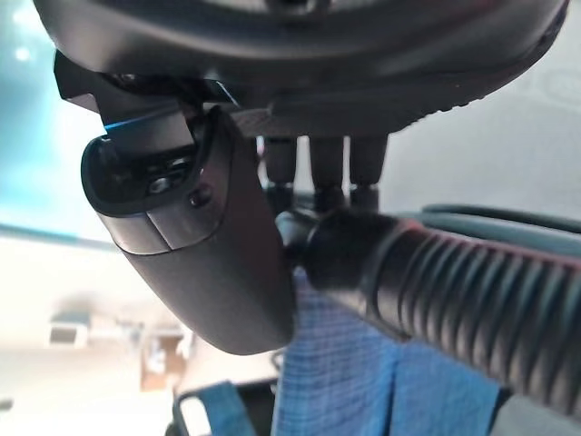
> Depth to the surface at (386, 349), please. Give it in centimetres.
The camera sees the surface at (386, 349) at a depth of 13.2 cm.
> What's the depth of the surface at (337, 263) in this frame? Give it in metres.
The surface at (337, 263) has a depth from the camera of 0.079 m.
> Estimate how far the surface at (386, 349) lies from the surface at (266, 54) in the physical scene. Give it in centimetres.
The direct distance between the surface at (266, 54) and the surface at (386, 349) works out to 13.3 cm.
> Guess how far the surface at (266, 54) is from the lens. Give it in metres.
From the lens, the surface at (266, 54) is about 0.045 m away.
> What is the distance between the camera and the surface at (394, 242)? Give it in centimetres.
From the viewpoint of this photo, the surface at (394, 242) is 7.2 cm away.
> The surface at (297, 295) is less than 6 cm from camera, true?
No
